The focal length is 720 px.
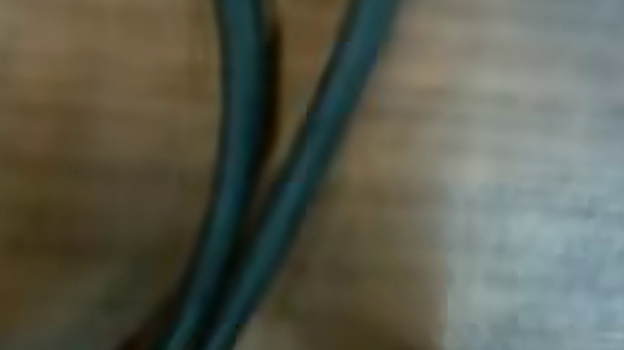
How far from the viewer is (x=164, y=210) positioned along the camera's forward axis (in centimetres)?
7.7

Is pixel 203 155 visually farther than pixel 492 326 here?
No

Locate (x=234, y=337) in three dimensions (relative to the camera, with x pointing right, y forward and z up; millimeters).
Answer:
(-10, 89, -20)

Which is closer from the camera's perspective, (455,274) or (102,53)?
(102,53)

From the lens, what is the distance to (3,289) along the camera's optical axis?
3.14 inches

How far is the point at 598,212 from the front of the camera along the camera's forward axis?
0.09 meters

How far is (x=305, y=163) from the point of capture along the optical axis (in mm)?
76

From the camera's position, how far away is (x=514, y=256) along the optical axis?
0.09 meters

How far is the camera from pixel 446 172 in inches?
3.16

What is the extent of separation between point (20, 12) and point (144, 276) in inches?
1.36

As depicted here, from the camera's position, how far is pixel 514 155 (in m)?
0.08

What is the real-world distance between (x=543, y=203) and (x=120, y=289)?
0.05m

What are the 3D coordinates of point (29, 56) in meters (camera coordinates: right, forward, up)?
(-0.027, 0.064, 0.011)

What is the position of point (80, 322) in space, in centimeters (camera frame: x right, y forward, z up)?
(-2.8, 8.5, -1.8)

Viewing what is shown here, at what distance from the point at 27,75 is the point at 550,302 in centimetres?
6.7

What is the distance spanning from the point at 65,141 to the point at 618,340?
0.07m

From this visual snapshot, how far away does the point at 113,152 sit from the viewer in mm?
72

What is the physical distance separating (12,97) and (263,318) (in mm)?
41

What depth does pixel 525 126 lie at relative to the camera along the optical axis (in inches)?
3.08
